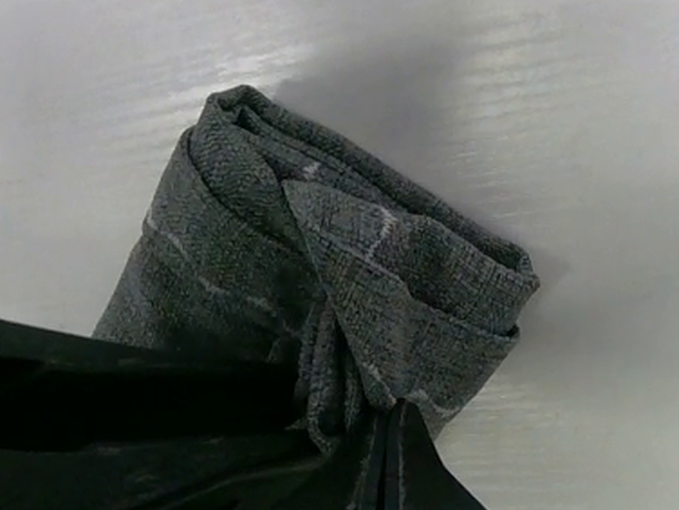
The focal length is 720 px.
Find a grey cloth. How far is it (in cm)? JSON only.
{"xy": [288, 250], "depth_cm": 14.8}
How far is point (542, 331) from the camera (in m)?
0.167
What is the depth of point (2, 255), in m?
0.206
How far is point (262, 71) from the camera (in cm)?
16.5
